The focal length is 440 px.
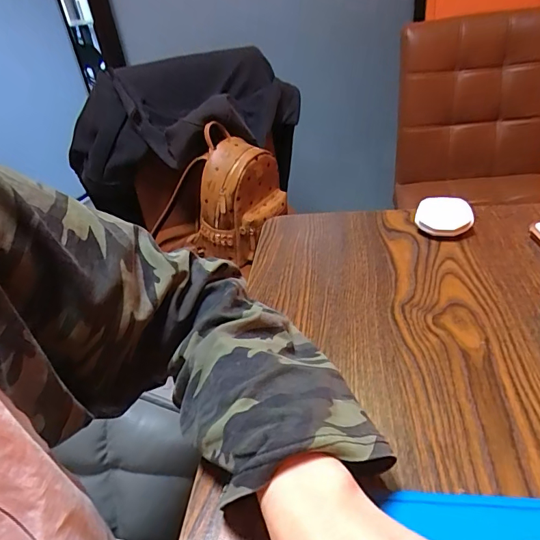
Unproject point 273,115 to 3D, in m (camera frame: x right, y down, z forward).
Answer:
(0.011, -0.441, 1.261)

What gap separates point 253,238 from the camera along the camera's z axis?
100.9 cm

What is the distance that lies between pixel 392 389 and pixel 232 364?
0.127 m

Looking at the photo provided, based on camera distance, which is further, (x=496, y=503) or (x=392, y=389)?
(x=392, y=389)

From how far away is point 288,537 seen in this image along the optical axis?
19.9cm

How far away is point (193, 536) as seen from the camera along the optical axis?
256 millimetres

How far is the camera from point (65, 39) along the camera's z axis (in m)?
2.389

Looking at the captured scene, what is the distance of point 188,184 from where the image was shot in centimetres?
101.9

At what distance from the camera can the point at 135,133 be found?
3.395ft

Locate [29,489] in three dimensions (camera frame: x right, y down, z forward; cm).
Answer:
(-12.8, 11.7, 23.6)

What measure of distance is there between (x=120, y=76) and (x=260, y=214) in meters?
0.470

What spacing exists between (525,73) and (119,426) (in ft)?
3.937

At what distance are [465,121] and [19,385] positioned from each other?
132.7 cm

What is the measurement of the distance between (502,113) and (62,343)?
1286 mm

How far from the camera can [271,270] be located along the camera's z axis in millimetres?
465

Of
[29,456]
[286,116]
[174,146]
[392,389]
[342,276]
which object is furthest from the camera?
[286,116]

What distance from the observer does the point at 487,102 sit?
46.93 inches

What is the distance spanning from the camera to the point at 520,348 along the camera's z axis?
345 millimetres

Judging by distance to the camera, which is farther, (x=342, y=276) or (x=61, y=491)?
(x=342, y=276)

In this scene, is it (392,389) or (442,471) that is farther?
(392,389)

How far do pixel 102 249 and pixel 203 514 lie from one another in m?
0.180

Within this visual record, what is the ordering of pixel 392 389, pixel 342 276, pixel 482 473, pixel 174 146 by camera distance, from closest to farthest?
1. pixel 482 473
2. pixel 392 389
3. pixel 342 276
4. pixel 174 146

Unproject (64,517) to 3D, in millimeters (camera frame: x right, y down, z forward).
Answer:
(-118, 143, 254)
